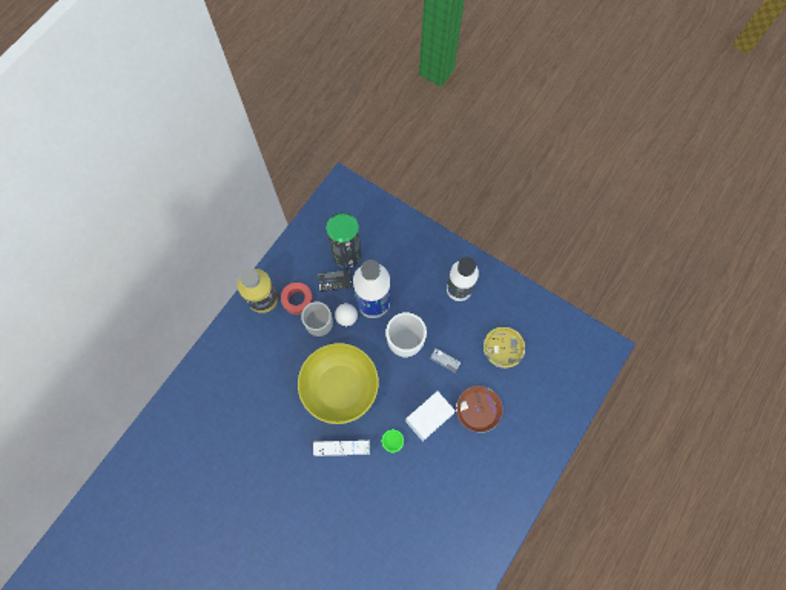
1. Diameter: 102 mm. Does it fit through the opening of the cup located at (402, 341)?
no
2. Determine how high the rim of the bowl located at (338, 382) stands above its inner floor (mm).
41 mm
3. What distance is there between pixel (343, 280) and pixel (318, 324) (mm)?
93 mm
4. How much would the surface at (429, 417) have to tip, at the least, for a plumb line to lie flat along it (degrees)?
90 deg
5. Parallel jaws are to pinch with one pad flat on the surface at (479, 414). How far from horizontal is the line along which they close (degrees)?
90 deg
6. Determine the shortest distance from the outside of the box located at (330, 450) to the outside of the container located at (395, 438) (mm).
21 mm
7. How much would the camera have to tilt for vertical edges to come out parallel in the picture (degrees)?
72 deg
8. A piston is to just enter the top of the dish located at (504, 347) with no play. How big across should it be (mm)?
66 mm
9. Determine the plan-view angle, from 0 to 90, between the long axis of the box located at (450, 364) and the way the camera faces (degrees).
61 deg
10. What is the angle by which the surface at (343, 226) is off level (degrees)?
0 deg
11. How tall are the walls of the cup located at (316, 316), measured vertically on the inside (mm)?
37 mm
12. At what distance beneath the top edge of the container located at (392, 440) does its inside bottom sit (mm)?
12 mm
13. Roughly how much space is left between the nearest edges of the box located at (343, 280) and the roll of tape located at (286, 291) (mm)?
16 mm
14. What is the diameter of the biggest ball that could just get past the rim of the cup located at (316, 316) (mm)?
46 mm
